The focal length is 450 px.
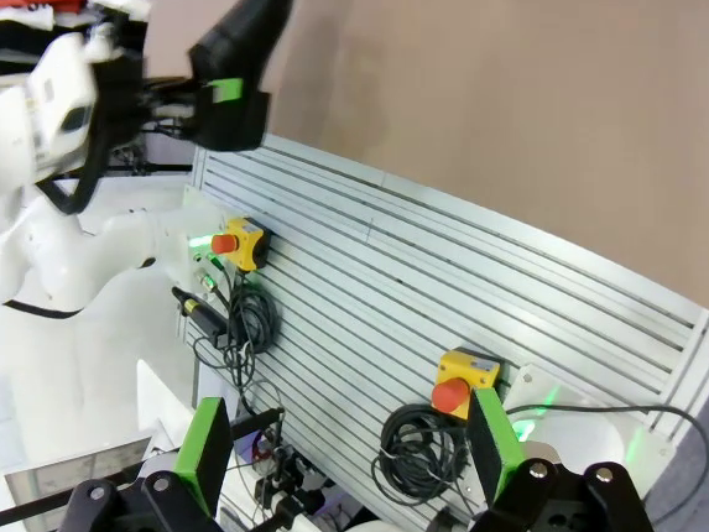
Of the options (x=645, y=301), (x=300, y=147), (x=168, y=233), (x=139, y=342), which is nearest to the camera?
(x=645, y=301)

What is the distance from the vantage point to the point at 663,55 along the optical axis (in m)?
0.291

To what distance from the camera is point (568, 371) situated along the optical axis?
0.516 metres

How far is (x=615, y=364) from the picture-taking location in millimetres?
475

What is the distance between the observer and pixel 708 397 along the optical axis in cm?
39.7

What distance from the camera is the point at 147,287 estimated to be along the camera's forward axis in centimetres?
129.6

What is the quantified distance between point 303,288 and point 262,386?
0.871 feet

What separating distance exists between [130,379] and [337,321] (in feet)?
3.047

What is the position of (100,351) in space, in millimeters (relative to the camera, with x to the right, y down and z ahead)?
(-772, 260, 1208)

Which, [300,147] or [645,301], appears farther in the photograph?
[300,147]

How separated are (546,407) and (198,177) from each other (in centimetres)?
85.1

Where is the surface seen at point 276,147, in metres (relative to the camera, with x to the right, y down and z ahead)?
(-0.142, -0.218, 0.803)

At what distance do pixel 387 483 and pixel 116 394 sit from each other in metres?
0.984

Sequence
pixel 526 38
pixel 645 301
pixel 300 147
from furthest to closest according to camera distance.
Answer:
pixel 300 147 > pixel 645 301 > pixel 526 38

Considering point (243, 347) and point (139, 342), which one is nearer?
point (243, 347)

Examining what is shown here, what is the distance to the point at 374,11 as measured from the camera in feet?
1.541

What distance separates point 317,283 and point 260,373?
0.907 ft

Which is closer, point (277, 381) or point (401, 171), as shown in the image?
point (401, 171)

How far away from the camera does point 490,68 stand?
39.9 cm

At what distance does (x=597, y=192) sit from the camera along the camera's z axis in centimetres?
35.5

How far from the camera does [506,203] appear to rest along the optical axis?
1.354ft

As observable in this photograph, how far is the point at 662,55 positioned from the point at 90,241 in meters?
0.834

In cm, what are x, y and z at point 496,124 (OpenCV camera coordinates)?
(13.7, -13.6, 40.6)
